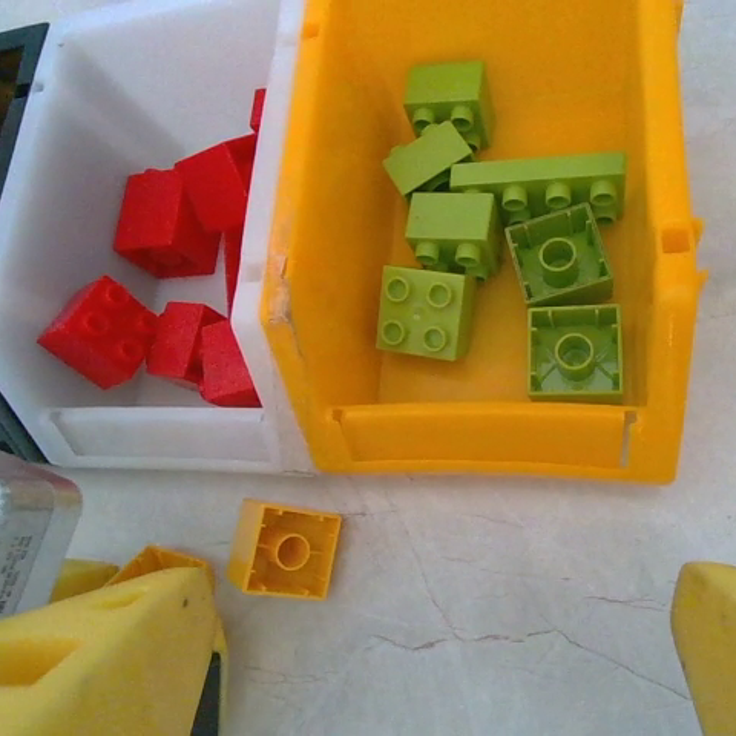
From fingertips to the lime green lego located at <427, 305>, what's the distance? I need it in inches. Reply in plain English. The lime green lego located at <427, 305> is located 5.5 in from the end effector's fingertips.
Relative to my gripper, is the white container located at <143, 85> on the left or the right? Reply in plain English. With the gripper as reference, the white container located at <143, 85> sits to the left.
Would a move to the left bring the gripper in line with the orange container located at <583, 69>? No
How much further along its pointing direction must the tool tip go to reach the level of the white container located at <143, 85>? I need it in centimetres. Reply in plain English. For the fingertips to be even with the white container located at <143, 85>, the arm must advance 21.6 cm.
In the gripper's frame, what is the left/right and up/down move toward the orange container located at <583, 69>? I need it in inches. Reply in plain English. The in-plane displacement from the gripper axis to the orange container located at <583, 69> amounts to 2.2 in right and 2.9 in up.
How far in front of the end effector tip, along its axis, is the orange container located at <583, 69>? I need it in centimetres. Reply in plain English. Depth-wise, along the approach, the orange container located at <583, 69> lies in front of the fingers by 18.5 cm.
